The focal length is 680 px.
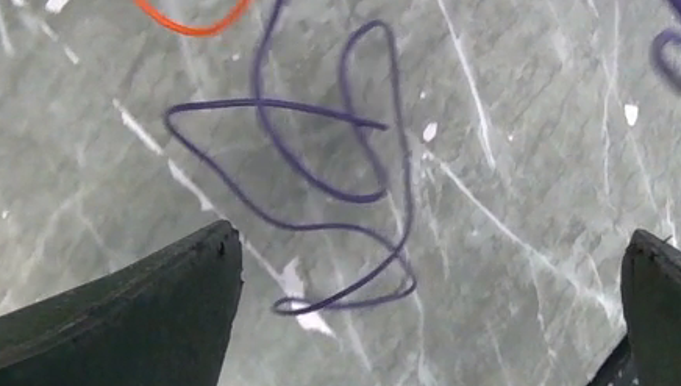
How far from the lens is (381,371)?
27.0 cm

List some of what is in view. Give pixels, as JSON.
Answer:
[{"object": "purple cable", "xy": [264, 105]}]

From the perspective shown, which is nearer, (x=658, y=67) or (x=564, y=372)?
(x=564, y=372)

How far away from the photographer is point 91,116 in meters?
0.25

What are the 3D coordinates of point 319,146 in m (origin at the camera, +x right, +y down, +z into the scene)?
(-0.007, -0.018, 0.267)

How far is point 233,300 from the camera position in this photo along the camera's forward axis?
0.15m

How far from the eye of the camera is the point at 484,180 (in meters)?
0.28

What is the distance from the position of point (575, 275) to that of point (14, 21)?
0.24m

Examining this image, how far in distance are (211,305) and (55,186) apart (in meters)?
0.13

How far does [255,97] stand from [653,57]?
7.70 inches

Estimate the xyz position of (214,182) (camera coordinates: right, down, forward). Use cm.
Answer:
(-4.4, -0.4, 25.7)

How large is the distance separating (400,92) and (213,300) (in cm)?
15.9

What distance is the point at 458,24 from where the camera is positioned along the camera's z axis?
0.934ft

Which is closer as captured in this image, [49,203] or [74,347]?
[74,347]

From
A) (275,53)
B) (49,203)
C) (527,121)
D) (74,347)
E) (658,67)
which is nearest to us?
(74,347)

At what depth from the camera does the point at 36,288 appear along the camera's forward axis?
24.1 centimetres

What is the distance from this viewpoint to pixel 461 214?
282mm

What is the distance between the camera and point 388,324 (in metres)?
0.27
